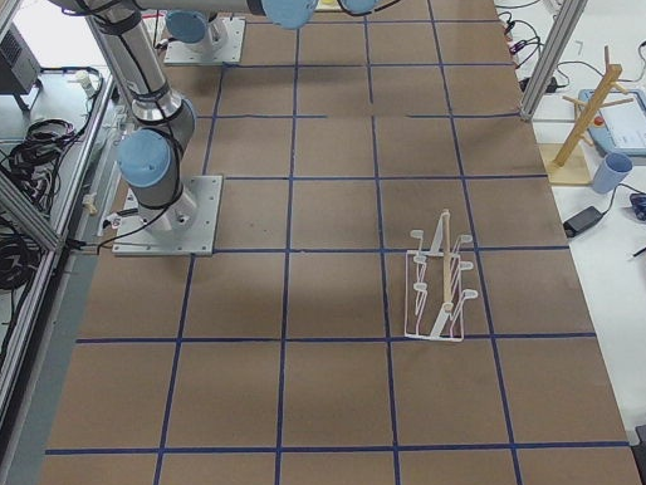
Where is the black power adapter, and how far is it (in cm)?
(592, 215), 130.1 cm
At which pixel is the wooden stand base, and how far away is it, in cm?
(568, 161), 139.3 cm
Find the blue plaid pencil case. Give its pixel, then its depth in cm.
(645, 205), 130.4 cm
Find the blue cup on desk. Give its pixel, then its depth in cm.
(615, 166), 131.0 cm
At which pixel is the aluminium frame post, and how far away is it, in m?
(572, 8), 1.109 m
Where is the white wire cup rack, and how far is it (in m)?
(431, 300), 1.103 m
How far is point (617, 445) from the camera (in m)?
0.940
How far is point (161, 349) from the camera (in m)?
1.053
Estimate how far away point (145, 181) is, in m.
1.037
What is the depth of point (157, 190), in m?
1.069
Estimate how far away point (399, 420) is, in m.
0.973
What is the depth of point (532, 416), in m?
0.974
